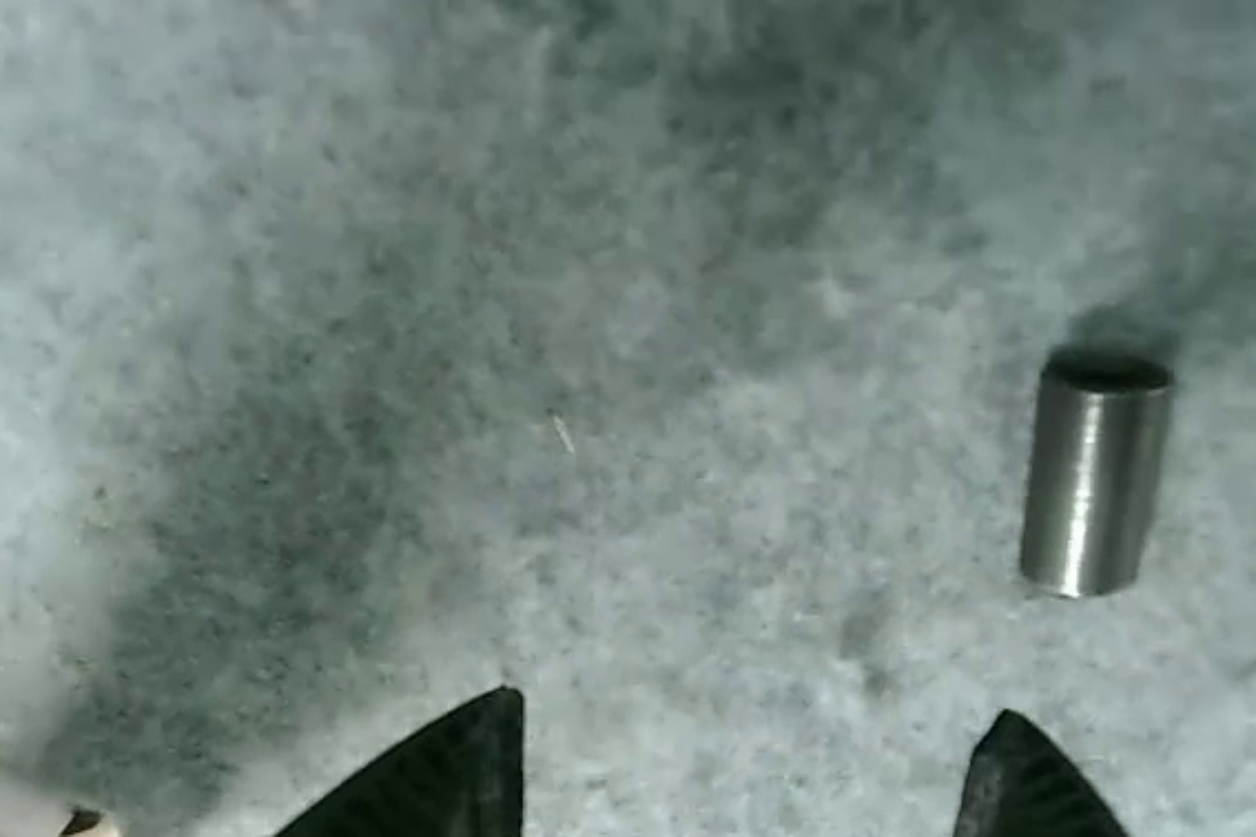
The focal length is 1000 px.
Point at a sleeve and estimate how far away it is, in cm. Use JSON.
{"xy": [1097, 474], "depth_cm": 15.1}
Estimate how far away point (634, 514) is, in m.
0.171
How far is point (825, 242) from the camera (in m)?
0.150
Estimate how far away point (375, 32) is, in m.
0.140
